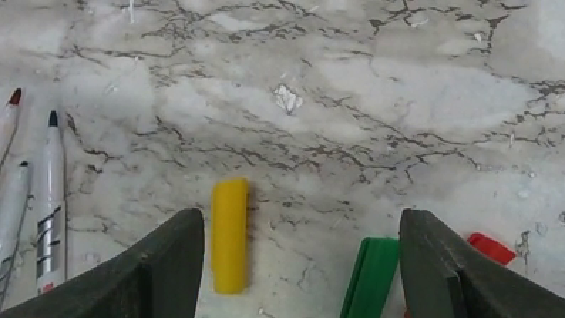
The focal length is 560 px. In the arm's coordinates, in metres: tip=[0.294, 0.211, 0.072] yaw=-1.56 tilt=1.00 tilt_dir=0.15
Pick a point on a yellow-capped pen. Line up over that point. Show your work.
Yellow-capped pen: pixel (231, 194)
Spot straight below the gripper: (338, 217)
Offset right in the image ≈ -0.038 m
Offset up in the image ≈ 0.008 m
Image right, in the arm's axes = (cos(yaw), sin(yaw)) = (cos(-1.56), sin(-1.56)) = (0.011, -1.000)
Image up, in the arm's axes = (-sin(yaw), cos(yaw)) = (1.000, 0.011)
Move = offset right × image right + offset up × image up = -0.038 × (0.011, -1.000) + 0.008 × (1.000, 0.011) = (0.008, 0.038) m
New position = tip + move = (0.294, 0.211) + (0.008, 0.038) = (0.302, 0.249) m
Length of the move = √(0.008² + 0.038²) = 0.039 m
Lined up before moving (within 0.02 m)? 0.039 ≥ 0.02, so no
